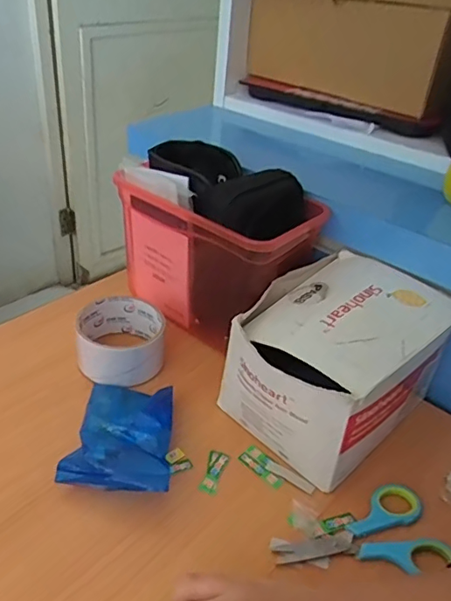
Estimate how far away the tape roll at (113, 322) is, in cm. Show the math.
Endpoints: (120, 296), (120, 386)
Real size ≈ 8.5 cm
Apparent size = 386 - 296 = 90 px
Focal length ≈ 530 px
Distance = focal length × real size / apparent size = 530 × 8.5 / 90 = 50.1 cm
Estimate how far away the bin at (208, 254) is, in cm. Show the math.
Endpoints: (122, 216), (330, 216)
Real size ≈ 21.2 cm
Apparent size = 330 - 122 = 208 px
Distance = focal length × real size / apparent size = 530 × 21.2 / 208 = 54.0 cm
